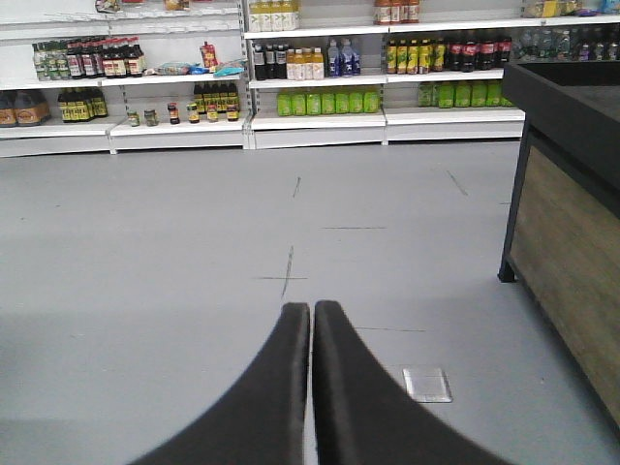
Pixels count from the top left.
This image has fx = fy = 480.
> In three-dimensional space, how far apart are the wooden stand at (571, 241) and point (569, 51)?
approx. 234.9 centimetres
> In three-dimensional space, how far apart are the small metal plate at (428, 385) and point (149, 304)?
approx. 98.6 centimetres
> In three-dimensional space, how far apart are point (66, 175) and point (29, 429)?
approx. 201.3 centimetres
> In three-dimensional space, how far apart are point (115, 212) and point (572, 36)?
approx. 293.4 centimetres
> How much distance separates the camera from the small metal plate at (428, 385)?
approx. 132.3 centimetres
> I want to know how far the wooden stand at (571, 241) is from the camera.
approx. 123.9 centimetres
